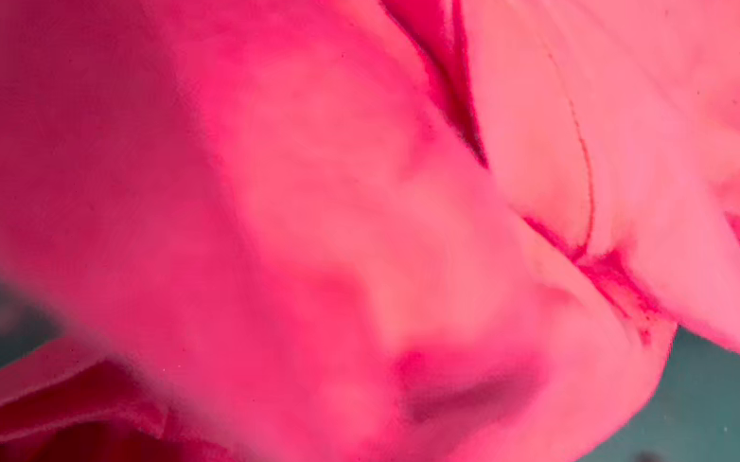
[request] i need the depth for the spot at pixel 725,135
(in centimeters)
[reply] 26.7 cm.
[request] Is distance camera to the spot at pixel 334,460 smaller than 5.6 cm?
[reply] No.
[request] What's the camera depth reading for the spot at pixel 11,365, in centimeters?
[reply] 22.7 cm.
